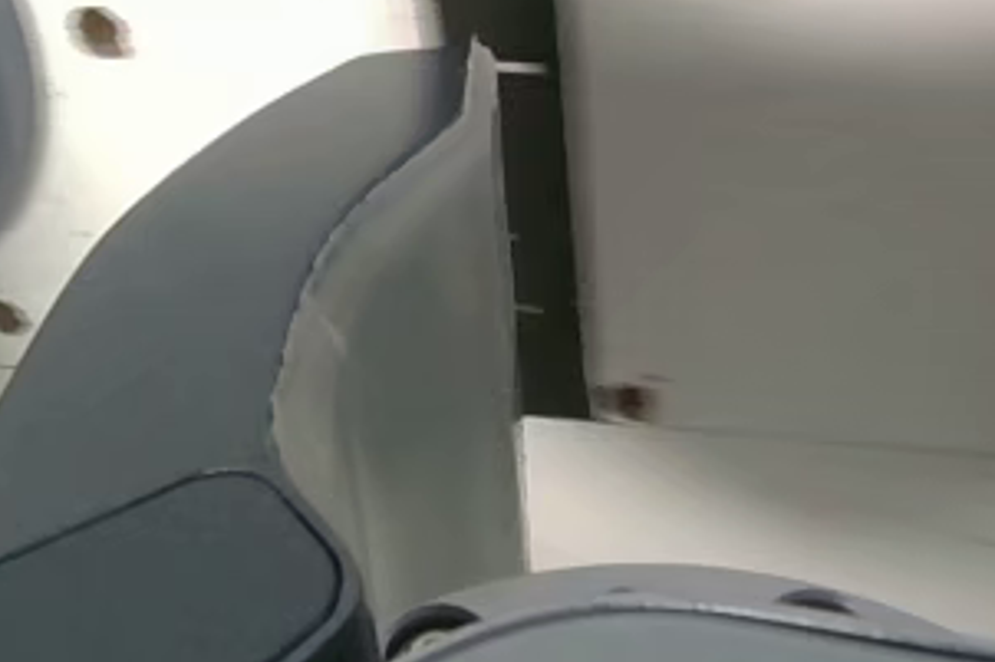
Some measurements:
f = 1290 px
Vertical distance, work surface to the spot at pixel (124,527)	11.3 cm
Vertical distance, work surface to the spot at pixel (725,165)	0.0 cm
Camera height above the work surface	15.5 cm
